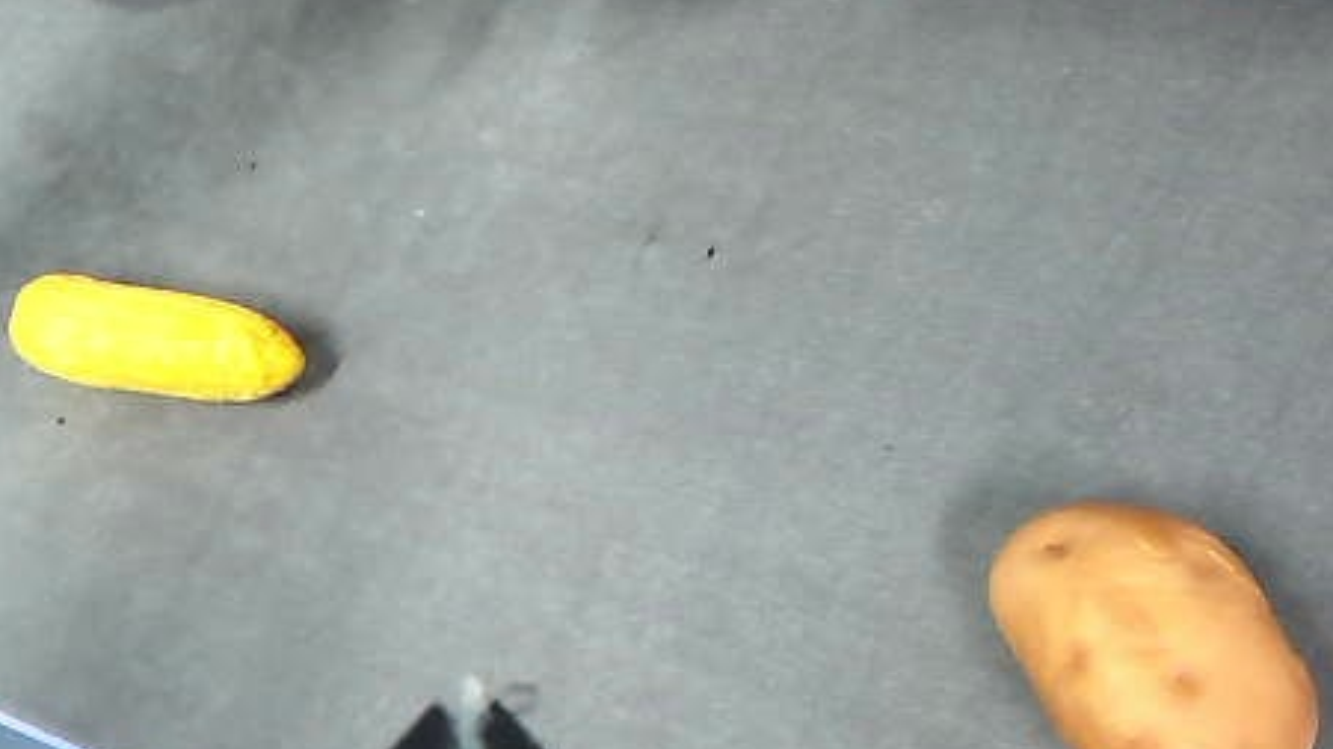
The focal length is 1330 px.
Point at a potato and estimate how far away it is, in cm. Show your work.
Location: (1156, 664)
Edges: (1051, 719), (1266, 593)
Size in pixels = √((1266 − 1051)² + (719 − 593)²) = 249 px
True size ≈ 6.2 cm
Depth = focal length × true size / size in pixels = 1330 × 6.2 / 249 = 33.1 cm
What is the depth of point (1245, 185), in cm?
43.7
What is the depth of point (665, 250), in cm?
50.1
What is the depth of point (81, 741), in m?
0.498
